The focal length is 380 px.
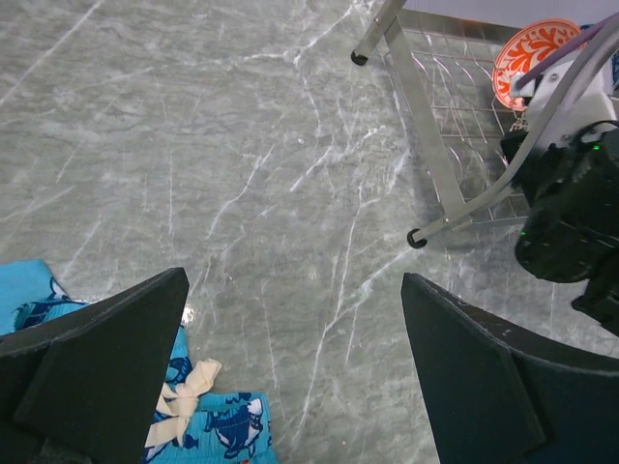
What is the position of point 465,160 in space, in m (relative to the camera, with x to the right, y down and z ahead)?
(0.216, -0.101, 0.516)

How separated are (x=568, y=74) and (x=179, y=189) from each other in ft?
1.10

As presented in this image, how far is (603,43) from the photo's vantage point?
0.25 m

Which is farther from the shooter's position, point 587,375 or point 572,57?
point 572,57

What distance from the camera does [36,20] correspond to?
374mm

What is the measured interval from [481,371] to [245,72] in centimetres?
43.5

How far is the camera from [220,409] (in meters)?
0.30

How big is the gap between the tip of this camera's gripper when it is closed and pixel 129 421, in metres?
0.07

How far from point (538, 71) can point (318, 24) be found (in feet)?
0.99

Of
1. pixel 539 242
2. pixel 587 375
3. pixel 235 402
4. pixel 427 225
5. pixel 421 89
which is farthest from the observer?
pixel 427 225

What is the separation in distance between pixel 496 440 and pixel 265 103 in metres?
0.42

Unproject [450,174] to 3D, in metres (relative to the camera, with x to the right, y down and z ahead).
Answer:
(0.151, -0.064, 0.403)

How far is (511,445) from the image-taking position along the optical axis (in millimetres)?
71

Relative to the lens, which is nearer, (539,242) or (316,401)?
(539,242)

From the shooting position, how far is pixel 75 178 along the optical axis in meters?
0.34

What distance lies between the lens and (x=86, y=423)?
0.275 ft

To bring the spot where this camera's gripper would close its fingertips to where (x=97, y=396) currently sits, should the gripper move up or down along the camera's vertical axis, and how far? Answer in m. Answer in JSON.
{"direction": "down", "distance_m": 0.020}

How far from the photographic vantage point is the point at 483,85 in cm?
58.6

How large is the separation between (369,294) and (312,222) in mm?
97

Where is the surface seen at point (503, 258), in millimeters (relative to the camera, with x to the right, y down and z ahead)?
(250, 31, 481)

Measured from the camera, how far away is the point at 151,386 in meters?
0.12

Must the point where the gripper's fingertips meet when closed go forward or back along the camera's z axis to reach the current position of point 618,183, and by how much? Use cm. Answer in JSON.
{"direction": "forward", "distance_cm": 8.0}

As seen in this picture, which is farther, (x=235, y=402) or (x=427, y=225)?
(x=427, y=225)

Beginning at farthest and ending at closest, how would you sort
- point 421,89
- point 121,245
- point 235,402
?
point 421,89, point 121,245, point 235,402

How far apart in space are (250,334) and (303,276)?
77 millimetres

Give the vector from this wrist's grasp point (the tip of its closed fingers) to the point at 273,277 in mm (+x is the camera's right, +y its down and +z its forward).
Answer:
(-28, 25, 221)

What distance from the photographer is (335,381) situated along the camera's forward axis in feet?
1.17
